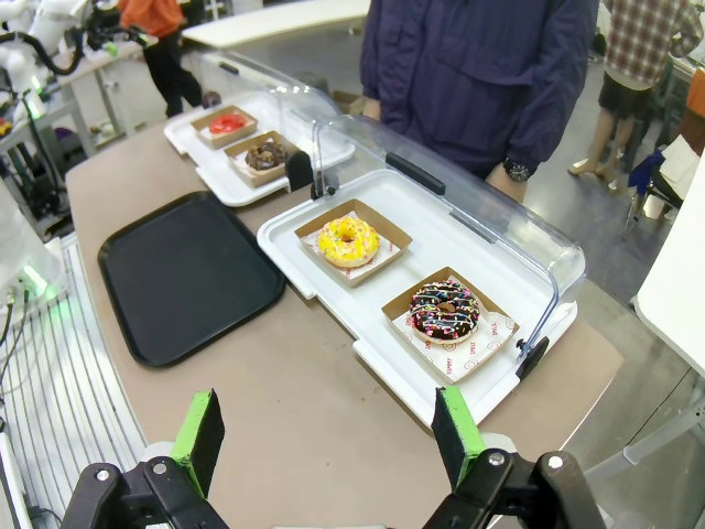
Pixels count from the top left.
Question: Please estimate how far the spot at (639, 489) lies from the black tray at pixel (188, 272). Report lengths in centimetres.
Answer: ~159.9 cm

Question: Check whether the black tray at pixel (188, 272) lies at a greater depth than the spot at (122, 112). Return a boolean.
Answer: False

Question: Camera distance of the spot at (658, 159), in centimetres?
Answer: ~166.5 cm

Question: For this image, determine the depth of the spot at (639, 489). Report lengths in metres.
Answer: ~1.026 m

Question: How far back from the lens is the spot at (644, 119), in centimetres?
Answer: ~178.0 cm

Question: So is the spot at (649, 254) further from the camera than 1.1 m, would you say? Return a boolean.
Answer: True

